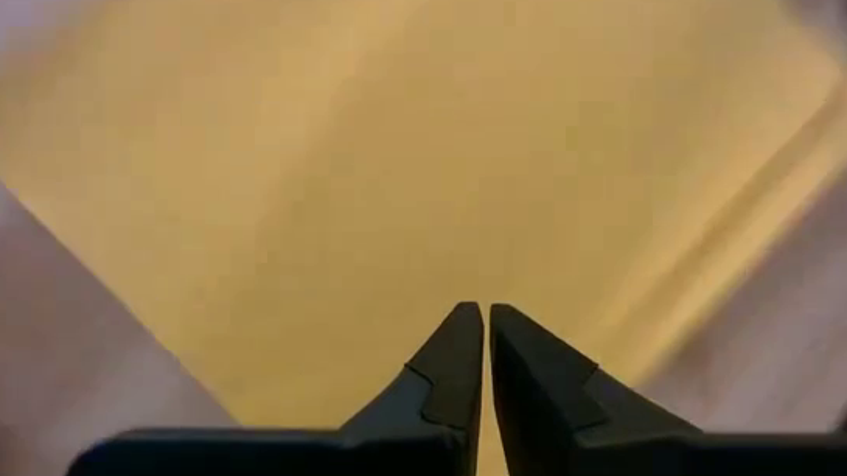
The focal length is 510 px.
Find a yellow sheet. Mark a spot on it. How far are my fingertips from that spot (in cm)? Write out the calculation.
Where the fingertips would meet: at (479, 324), depth: about 11.0 cm
Yellow sheet: at (330, 143), depth: about 21.6 cm
Ahead = object depth - fingertip depth = 21.6 - 11.0 = 10.6 cm
Right of the fingertips: about -5.4 cm
Down from the fingertips: about -5.9 cm
Total distance = sqrt(ahead^2 + right^2 + down^2) = sqrt(10.6^2 + (-5.4)^2 + (-5.9)^2) = 13.3 cm
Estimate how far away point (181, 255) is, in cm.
20.4
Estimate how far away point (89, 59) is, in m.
0.203
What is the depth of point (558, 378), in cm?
7.0
